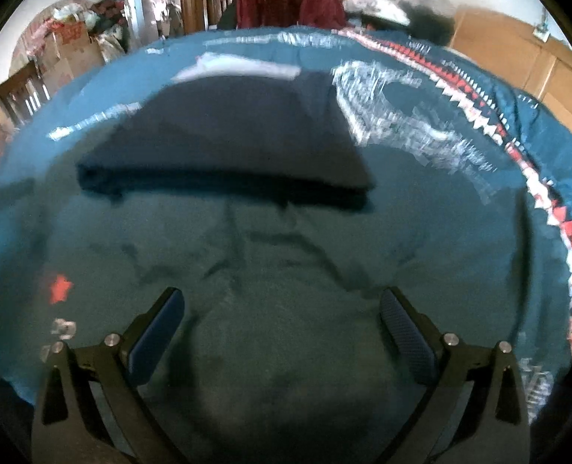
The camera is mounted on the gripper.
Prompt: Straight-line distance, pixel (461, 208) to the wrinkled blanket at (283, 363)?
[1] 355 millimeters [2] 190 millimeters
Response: [2]

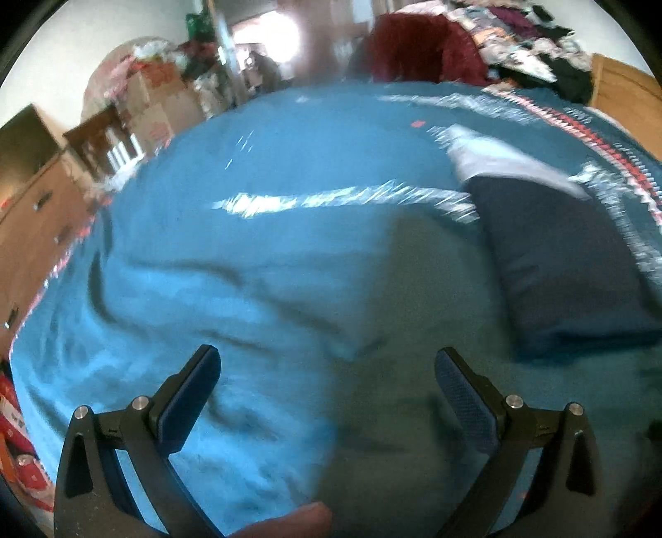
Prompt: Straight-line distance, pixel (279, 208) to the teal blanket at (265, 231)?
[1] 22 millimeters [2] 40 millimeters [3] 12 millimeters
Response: [2]

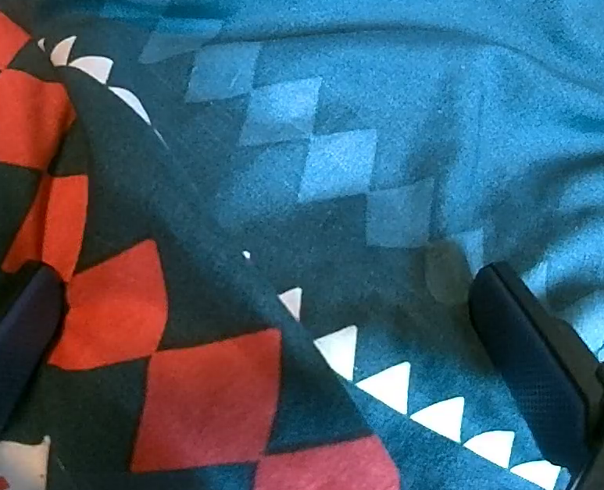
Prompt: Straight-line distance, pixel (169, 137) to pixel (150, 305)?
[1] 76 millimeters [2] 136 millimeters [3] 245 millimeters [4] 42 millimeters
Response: [4]

